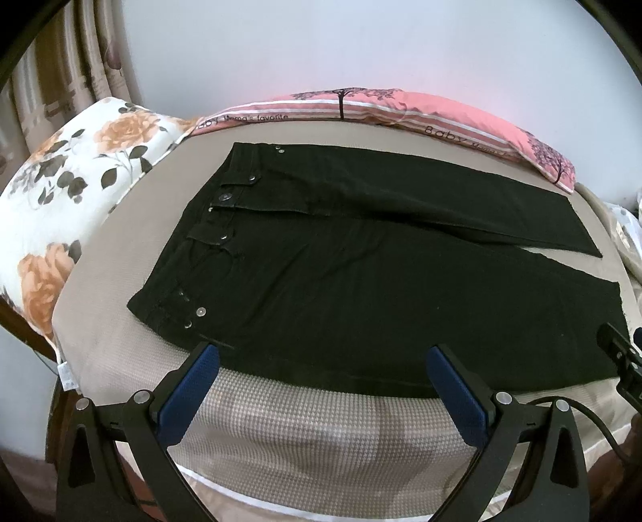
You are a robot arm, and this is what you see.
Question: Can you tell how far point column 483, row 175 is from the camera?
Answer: 37.0 centimeters

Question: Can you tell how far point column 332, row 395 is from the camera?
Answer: 16.6 centimeters

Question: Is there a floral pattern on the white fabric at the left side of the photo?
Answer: Yes, it has a floral pattern.

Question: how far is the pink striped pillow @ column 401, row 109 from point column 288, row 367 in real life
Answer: 50.7 centimeters

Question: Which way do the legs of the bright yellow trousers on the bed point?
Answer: The trousers are black rather than bright yellow, and their legs point to the right.

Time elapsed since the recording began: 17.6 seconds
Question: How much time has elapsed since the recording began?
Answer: 17.6 seconds

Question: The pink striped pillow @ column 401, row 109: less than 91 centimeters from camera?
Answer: Yes

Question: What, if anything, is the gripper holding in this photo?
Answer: Nothing; the jaws are empty.

